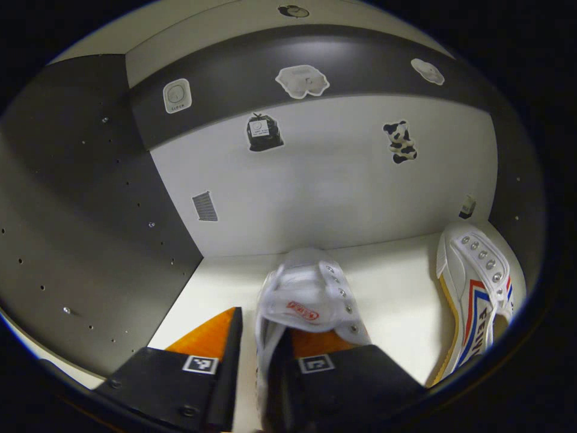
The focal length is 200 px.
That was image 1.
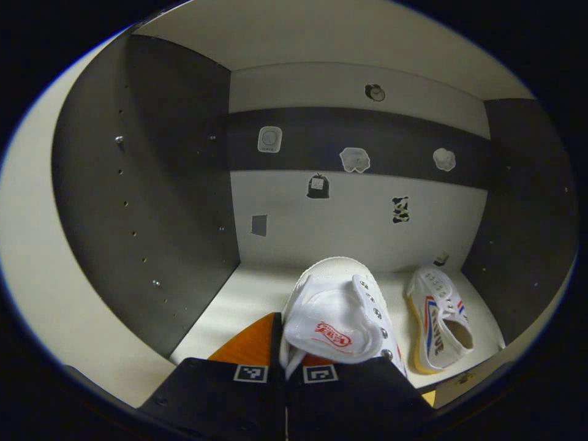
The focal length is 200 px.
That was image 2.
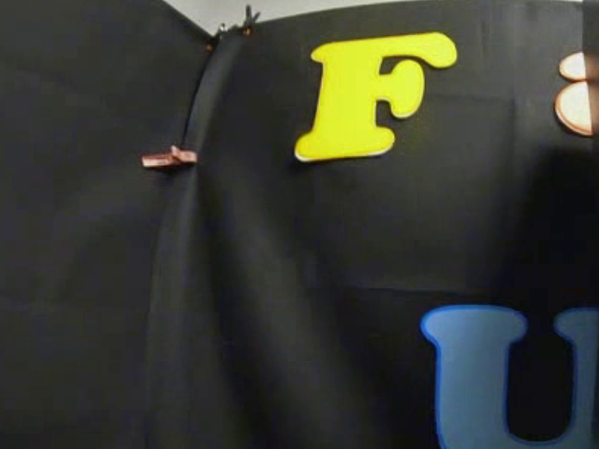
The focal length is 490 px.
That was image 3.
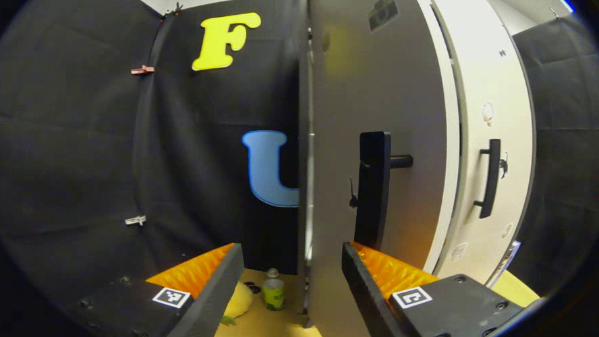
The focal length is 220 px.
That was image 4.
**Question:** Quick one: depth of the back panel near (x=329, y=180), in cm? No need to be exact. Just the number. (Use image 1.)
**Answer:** 19

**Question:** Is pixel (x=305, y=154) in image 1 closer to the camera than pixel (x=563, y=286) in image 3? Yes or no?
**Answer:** yes

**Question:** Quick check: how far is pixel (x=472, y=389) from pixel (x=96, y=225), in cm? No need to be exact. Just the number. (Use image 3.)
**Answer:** 70

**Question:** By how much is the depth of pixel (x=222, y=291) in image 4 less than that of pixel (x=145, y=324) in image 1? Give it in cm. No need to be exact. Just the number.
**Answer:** 4

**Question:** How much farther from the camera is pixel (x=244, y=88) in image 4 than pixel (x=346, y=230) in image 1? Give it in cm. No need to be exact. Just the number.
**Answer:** 51

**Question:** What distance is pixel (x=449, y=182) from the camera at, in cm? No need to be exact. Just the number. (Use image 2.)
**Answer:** 25

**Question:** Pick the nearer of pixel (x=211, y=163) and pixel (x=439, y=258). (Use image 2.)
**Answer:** pixel (x=211, y=163)

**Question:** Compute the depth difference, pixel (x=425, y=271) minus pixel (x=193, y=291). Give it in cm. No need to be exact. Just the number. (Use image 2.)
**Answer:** 4

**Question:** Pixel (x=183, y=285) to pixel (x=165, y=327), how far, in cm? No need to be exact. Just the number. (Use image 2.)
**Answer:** 7

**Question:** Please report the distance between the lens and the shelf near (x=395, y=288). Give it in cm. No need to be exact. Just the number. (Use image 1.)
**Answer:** 17

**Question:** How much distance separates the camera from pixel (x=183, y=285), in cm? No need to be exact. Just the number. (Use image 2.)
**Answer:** 21

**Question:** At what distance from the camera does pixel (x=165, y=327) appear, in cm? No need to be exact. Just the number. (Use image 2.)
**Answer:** 16

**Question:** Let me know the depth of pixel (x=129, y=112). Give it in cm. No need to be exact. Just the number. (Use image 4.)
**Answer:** 65

